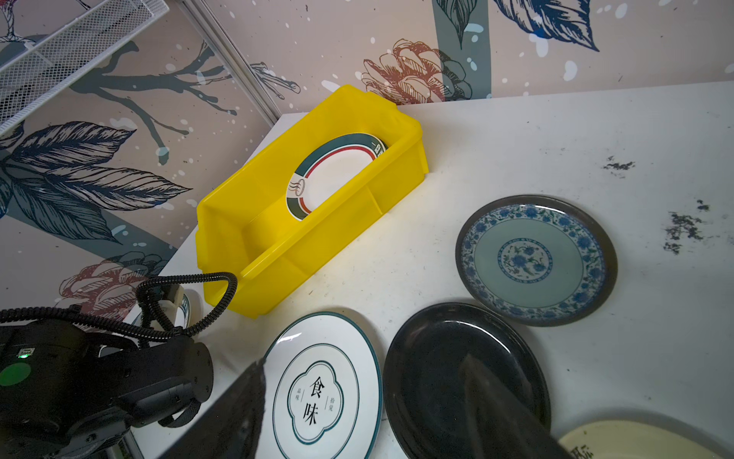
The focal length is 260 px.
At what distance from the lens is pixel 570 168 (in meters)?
0.337

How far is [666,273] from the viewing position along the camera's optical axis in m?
0.246

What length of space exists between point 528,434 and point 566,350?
0.247 m

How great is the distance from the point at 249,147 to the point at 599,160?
821 mm

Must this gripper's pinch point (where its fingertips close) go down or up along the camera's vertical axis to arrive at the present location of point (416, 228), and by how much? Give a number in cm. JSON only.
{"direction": "up", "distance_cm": 4.9}

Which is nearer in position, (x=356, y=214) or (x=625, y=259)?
(x=625, y=259)

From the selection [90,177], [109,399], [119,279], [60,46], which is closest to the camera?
[109,399]

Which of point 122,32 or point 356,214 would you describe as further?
point 122,32

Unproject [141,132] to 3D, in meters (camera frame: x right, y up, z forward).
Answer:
(-0.511, 0.200, 0.586)

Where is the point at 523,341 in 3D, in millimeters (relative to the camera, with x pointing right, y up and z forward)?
(153, -103, 248)

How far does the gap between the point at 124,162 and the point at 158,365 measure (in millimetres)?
548

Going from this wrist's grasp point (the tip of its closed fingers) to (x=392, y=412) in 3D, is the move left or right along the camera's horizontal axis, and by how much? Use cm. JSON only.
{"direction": "right", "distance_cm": 2.7}

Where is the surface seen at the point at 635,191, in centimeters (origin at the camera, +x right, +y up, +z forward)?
(30.9, 3.7, 29.3)

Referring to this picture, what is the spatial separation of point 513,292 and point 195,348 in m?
0.347

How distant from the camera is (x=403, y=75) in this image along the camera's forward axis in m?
0.535

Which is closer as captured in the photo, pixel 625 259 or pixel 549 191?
pixel 625 259

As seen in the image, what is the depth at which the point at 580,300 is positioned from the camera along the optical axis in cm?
25.3

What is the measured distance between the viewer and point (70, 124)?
0.499 m

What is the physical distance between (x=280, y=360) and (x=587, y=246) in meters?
0.392

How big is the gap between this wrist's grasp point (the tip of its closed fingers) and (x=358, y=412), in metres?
0.240

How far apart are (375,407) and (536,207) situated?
290 millimetres

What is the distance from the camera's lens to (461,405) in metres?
0.252

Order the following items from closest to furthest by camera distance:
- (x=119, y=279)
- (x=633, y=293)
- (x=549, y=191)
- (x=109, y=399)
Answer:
(x=109, y=399)
(x=633, y=293)
(x=549, y=191)
(x=119, y=279)

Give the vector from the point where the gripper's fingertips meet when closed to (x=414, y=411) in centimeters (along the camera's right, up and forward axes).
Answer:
(5.0, -12.4, 16.5)

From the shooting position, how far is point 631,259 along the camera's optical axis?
10.31 inches

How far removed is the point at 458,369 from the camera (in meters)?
0.268

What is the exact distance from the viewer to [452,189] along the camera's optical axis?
15.55 inches
